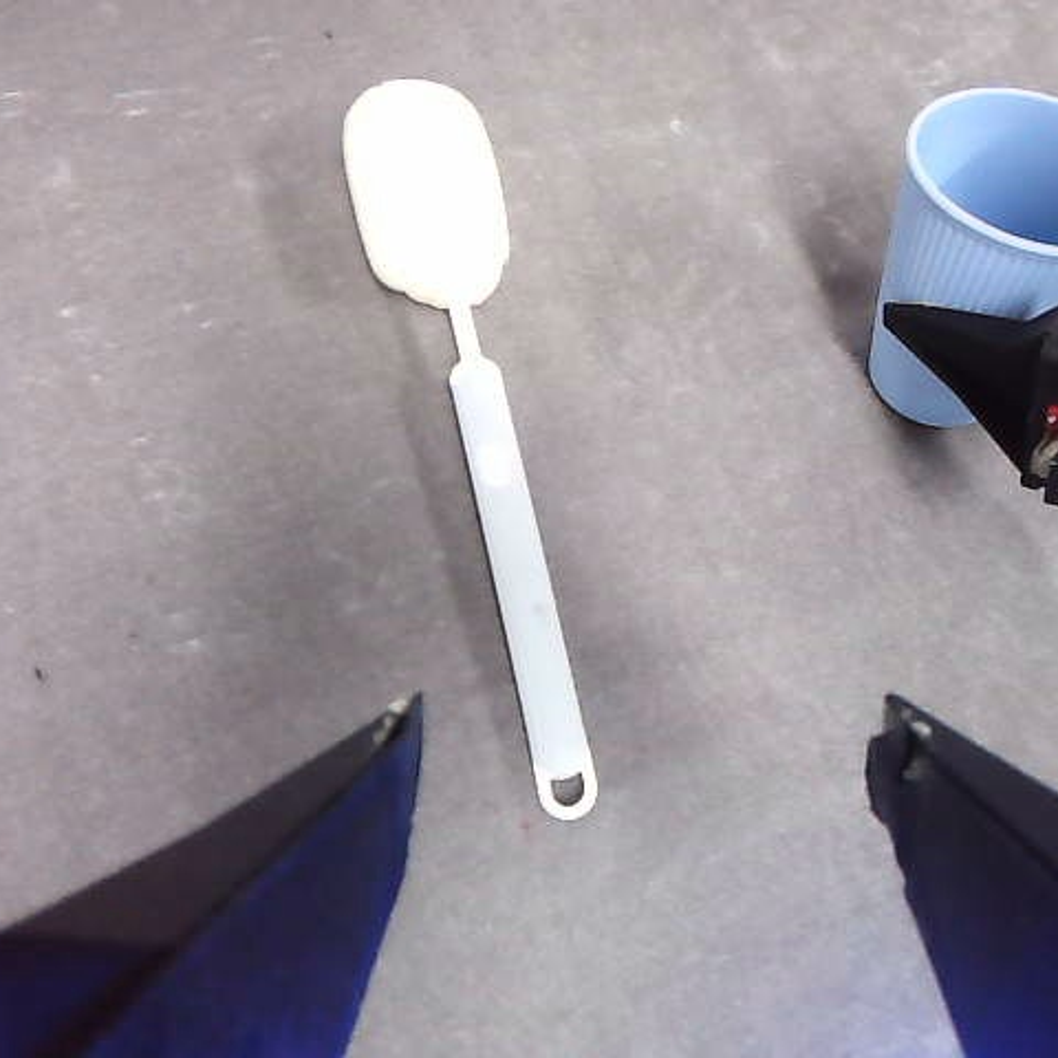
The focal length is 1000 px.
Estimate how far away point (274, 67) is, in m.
0.432
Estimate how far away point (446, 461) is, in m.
0.370
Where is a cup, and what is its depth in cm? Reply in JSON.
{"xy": [1028, 197], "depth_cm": 37.4}
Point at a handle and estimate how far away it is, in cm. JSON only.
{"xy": [563, 770], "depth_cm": 31.9}
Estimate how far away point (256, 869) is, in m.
0.087
